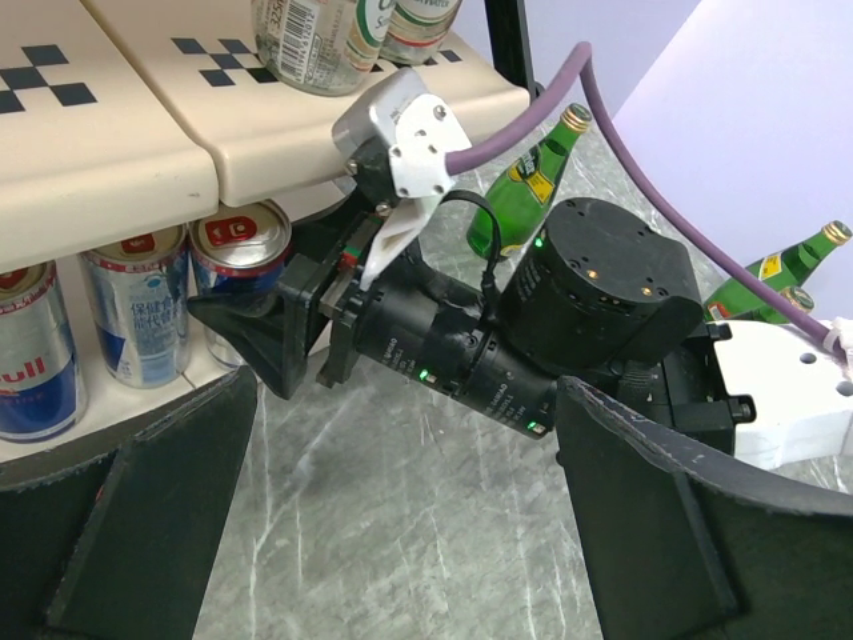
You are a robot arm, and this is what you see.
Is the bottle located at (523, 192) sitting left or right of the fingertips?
right
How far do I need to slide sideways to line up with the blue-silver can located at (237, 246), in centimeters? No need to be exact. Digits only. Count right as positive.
-9
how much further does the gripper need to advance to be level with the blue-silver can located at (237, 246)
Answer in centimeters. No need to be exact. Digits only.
12
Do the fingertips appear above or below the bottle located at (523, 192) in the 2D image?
below
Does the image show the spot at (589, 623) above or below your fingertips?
below
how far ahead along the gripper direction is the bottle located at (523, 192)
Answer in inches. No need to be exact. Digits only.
14
